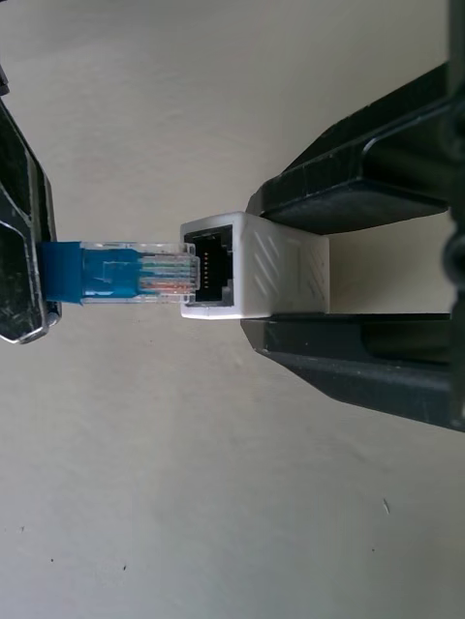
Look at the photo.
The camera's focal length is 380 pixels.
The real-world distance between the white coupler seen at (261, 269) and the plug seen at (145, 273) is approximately 0.02m.
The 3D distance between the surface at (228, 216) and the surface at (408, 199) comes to 0.03m.
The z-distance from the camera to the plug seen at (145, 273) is 0.07m.
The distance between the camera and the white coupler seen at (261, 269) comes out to 0.08m.
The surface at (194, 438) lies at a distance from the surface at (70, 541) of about 0.06m.
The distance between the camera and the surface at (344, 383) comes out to 0.06m.
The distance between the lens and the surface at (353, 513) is 0.09m.
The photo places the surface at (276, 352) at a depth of 0.08m.
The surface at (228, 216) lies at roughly 0.08m from the camera.
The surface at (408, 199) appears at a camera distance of 0.07m.
